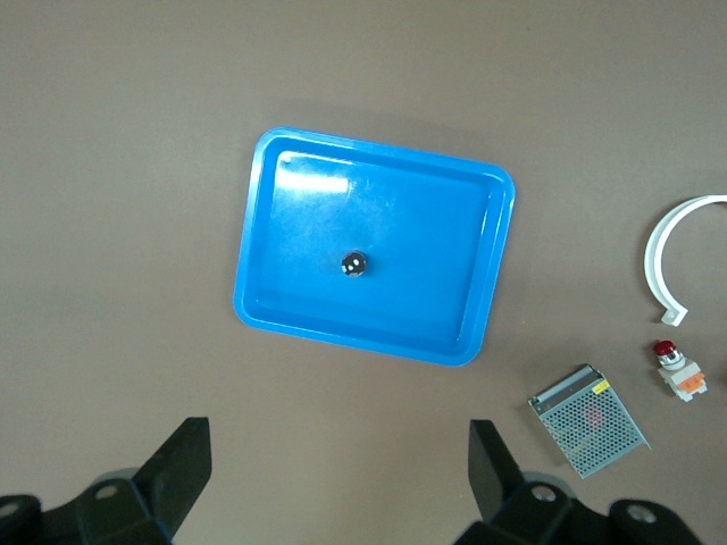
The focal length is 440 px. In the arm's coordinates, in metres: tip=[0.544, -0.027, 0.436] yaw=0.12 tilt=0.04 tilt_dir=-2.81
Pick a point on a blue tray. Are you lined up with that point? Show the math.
Blue tray: at (372, 249)
Where the gripper would land: (373, 291)
Gap right in the picture ≈ -0.002 m
Gap up in the picture ≈ 0.058 m
Picture right, in the arm's axes = (cos(yaw), sin(yaw)) = (cos(0.12), sin(0.12)) = (0.993, 0.120)
Picture up, in the arm's axes = (-sin(yaw), cos(yaw)) = (-0.120, 0.993)
Move = gap right × picture right + gap up × picture up = -0.002 × (0.993, 0.120) + 0.058 × (-0.120, 0.993) = (-0.009, 0.057) m
Goal = tip + move = (0.544, -0.027) + (-0.009, 0.057) = (0.535, 0.030) m
Length of the move = √((-0.009)² + 0.057²) = 0.058 m
Lined up (within 0.02 m)? 0.058 ≥ 0.02, so no
